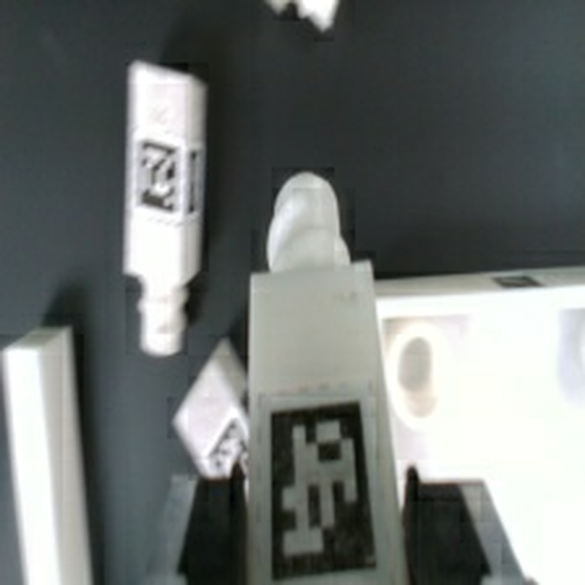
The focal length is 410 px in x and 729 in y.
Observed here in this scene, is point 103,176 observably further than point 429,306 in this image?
Yes

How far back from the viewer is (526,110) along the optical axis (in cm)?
23.1

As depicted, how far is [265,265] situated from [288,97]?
0.056 m

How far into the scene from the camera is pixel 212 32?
234 mm

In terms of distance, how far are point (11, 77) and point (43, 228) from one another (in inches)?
2.05

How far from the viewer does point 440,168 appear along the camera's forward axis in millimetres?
236

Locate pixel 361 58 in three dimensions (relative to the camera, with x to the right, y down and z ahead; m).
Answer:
(0.036, -0.072, 0.232)

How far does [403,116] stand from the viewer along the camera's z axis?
9.20 inches

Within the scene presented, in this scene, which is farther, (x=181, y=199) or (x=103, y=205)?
(x=103, y=205)

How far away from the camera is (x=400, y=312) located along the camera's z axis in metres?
0.213

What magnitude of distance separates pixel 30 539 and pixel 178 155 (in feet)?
0.507

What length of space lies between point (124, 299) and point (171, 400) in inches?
1.77

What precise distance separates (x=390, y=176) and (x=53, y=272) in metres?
0.205

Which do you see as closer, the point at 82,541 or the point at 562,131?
the point at 562,131

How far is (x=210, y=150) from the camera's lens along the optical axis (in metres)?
0.240

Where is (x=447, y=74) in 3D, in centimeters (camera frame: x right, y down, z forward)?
(8.4, -6.7, 23.0)

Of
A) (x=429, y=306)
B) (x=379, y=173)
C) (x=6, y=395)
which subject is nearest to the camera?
(x=429, y=306)

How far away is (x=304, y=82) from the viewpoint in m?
0.234

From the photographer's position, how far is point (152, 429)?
10.21 inches

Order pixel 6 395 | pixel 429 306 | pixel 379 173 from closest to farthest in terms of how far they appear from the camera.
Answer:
pixel 429 306, pixel 379 173, pixel 6 395

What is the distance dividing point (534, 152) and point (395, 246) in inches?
3.20

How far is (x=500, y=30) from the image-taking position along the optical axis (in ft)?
0.745

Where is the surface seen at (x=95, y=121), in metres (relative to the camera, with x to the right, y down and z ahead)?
(-0.118, -0.055, 0.242)
